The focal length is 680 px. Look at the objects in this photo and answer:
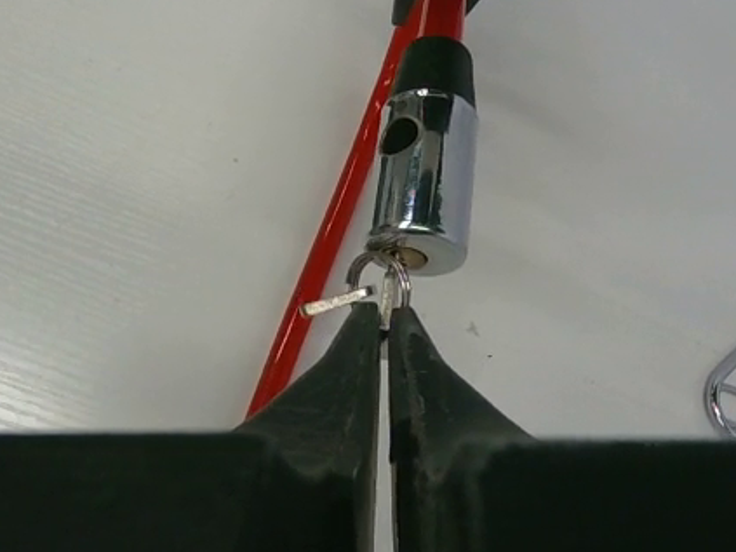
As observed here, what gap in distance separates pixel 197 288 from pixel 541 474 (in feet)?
0.909

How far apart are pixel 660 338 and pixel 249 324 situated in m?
0.232

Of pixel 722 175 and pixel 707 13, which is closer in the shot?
pixel 722 175

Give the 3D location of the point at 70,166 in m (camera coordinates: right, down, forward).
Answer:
(-0.126, -0.047, 0.290)

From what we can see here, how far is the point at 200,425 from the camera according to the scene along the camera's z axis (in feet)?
0.946

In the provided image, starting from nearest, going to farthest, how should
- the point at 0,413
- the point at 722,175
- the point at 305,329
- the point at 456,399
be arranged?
the point at 456,399
the point at 0,413
the point at 305,329
the point at 722,175

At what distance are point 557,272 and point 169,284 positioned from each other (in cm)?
20.1

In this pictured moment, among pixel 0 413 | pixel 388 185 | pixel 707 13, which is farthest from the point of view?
pixel 707 13

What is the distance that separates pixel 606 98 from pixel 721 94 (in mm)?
101

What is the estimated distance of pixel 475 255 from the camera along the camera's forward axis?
350 mm

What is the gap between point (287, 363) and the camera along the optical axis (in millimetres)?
303

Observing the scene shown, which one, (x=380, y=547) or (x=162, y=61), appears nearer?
(x=380, y=547)

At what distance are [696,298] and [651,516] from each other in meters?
0.408

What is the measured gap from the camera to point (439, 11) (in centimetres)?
19.3

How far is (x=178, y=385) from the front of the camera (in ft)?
0.945

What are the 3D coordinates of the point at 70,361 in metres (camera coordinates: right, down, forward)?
(-0.118, 0.034, 0.276)

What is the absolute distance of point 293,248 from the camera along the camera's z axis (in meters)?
0.317

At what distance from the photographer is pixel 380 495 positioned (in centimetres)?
10.8

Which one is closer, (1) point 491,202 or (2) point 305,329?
(2) point 305,329

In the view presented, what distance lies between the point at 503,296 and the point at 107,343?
190 millimetres

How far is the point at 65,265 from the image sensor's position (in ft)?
0.925

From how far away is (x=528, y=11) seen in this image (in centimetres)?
39.6

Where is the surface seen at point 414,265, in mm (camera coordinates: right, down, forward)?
(11, -3, 162)
